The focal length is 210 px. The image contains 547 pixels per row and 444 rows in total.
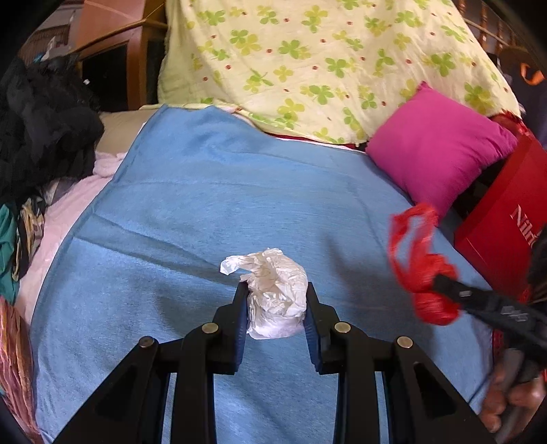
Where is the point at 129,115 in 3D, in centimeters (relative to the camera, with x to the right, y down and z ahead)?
(-47.9, -36.6, 51.4)

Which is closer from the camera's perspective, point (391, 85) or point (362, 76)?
point (391, 85)

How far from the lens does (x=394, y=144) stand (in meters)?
0.490

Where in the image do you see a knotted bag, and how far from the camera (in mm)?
(427,273), 156 mm

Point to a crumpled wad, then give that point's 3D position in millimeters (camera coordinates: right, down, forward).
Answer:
(277, 301), at (2, 37, 93)

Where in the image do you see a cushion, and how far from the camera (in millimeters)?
[434, 147], 378 millimeters

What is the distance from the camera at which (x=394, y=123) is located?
0.501 metres

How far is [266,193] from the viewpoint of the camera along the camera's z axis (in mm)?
367

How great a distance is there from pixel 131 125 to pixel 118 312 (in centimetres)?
55.4

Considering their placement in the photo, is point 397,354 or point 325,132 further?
point 325,132

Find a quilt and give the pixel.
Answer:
[325, 61]

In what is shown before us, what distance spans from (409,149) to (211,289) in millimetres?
547

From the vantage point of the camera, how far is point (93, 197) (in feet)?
1.010

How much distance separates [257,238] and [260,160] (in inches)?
9.58

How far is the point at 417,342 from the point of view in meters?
0.185

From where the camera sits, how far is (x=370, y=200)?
40.6cm

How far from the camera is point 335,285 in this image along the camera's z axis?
0.806 feet

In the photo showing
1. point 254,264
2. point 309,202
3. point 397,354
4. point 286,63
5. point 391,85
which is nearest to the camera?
point 397,354

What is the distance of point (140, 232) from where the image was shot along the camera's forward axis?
259 mm

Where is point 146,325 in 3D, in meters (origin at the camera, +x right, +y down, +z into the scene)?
(-0.133, 0.106, 0.171)

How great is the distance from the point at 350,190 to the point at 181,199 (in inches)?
12.98
